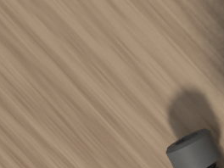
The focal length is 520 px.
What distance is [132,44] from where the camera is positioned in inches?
6.67

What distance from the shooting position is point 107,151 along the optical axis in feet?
0.591

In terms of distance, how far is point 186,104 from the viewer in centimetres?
16.6

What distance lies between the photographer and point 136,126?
0.571 feet
